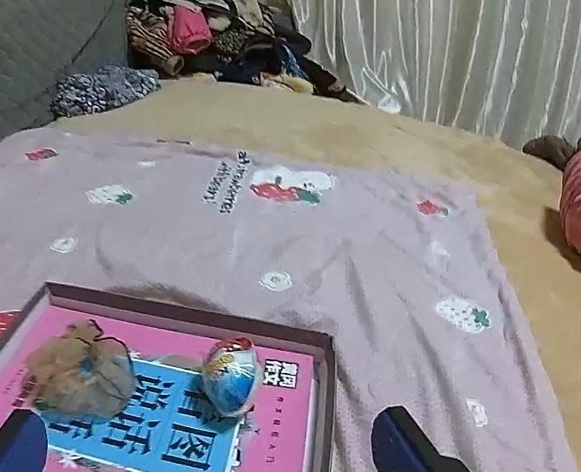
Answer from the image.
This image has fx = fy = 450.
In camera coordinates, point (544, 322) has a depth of 1.8 feet.
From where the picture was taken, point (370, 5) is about 7.2 feet away.
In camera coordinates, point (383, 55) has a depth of 7.6 feet.
